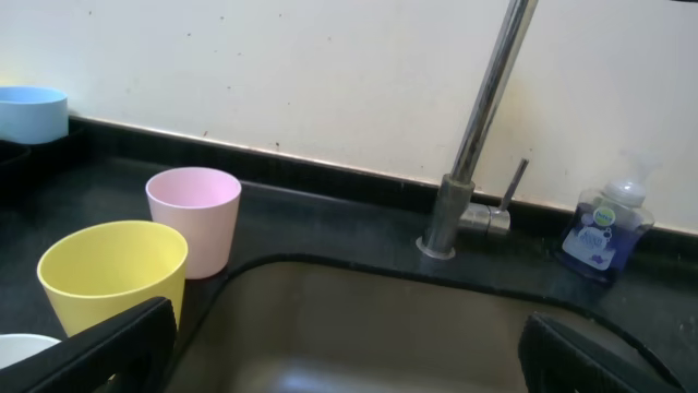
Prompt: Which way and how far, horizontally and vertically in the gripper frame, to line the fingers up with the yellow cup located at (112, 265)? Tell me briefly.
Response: It's 0.171 meters left and 0.088 meters down.

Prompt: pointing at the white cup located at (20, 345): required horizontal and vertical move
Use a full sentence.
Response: To face the white cup located at (20, 345) head-on, the hand should translate 0.218 meters left and 0.122 meters down.

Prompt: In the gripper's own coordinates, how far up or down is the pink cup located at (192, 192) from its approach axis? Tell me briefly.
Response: You'd move 0.078 meters down.

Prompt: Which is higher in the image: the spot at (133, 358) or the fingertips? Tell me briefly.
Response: The fingertips are higher in the image.

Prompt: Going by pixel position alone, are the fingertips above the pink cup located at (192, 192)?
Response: No.

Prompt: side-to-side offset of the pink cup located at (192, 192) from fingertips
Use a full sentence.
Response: To be in line with the pink cup located at (192, 192), the fingertips should slide 0.149 meters left.

